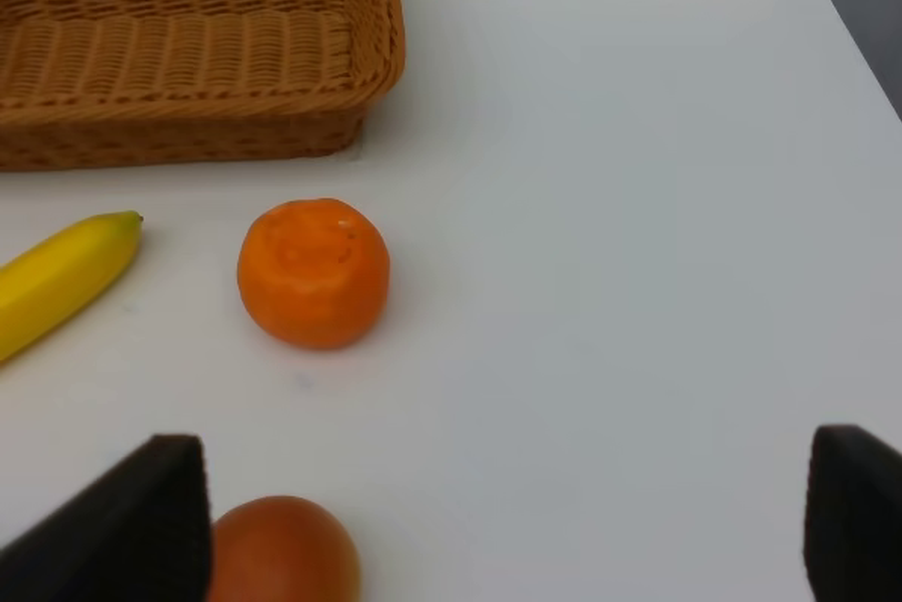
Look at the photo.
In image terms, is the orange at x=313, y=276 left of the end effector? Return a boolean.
True
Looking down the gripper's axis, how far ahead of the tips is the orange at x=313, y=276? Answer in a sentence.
I'd say 0.283 metres.
